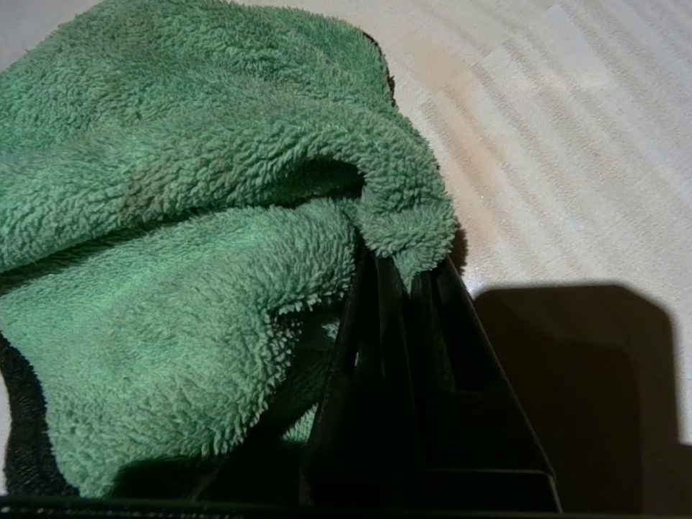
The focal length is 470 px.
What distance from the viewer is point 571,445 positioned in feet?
0.39

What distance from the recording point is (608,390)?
4.67 inches

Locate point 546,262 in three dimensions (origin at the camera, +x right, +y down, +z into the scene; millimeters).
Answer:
(55, 1, 126)

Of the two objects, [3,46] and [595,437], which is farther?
[3,46]

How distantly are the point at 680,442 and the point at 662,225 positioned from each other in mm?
56

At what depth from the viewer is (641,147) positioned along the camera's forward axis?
0.411ft

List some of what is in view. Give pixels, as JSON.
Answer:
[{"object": "green fluffy cloth", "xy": [169, 217]}]

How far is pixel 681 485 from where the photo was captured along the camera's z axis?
4.39 inches

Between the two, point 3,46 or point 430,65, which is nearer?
point 430,65

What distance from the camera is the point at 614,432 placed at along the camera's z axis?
0.12 metres

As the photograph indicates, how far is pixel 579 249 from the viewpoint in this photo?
12.5 cm

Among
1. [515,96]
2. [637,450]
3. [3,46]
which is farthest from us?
[3,46]

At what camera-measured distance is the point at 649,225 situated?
121 mm

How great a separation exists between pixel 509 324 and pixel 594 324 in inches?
0.85

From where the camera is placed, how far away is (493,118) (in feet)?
0.45

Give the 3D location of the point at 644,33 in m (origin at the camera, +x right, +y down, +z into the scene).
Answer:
(0.085, -0.064, 0.130)

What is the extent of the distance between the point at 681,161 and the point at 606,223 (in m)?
0.03

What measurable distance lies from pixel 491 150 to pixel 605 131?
31 millimetres
